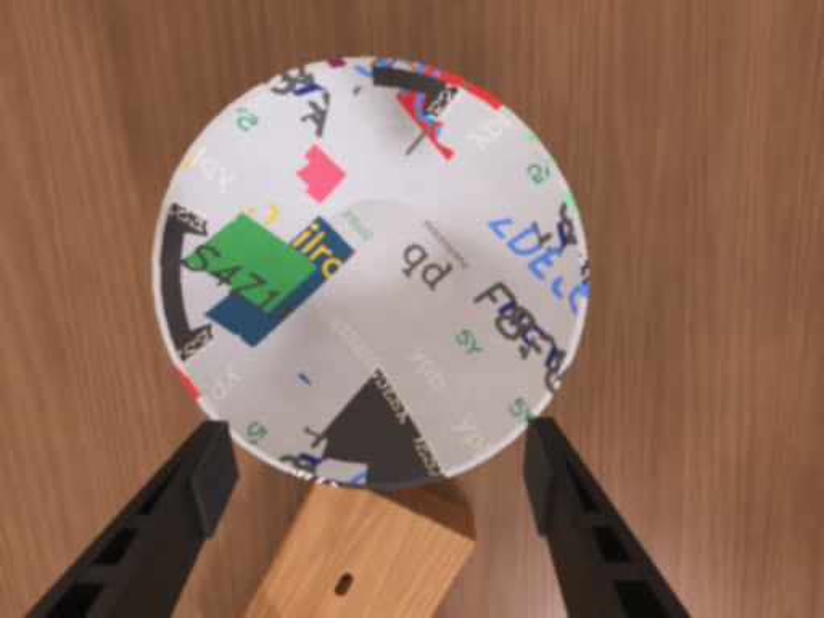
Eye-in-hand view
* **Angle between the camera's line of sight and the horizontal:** 78°
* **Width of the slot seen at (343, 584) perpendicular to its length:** 0.5 centimeters
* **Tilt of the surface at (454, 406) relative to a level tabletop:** 47°
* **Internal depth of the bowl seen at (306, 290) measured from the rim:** 3.5 centimeters
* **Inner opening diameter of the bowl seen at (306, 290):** 11.7 centimeters
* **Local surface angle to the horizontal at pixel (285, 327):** 45°
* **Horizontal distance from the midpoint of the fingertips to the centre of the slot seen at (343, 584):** 8.2 centimeters
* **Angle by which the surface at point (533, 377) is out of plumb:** 39°
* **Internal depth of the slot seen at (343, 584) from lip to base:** 0.8 centimeters
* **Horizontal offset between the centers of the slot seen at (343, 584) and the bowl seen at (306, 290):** 11.1 centimeters
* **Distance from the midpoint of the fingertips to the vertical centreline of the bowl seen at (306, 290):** 3.1 centimeters
